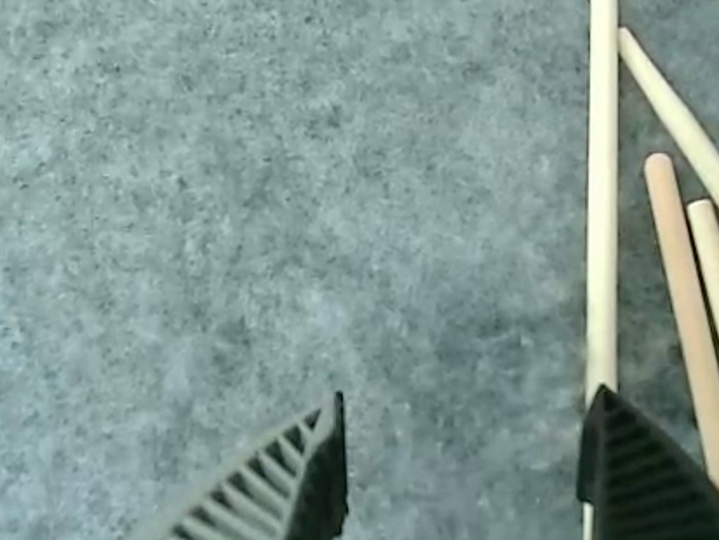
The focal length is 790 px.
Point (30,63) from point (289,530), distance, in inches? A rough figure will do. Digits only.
5

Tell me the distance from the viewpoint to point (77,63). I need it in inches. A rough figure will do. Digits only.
7

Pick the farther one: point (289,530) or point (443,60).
point (443,60)

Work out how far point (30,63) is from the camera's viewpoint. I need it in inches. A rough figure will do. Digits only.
7

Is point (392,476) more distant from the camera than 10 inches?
No

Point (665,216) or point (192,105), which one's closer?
point (665,216)

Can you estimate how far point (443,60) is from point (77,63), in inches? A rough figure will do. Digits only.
3

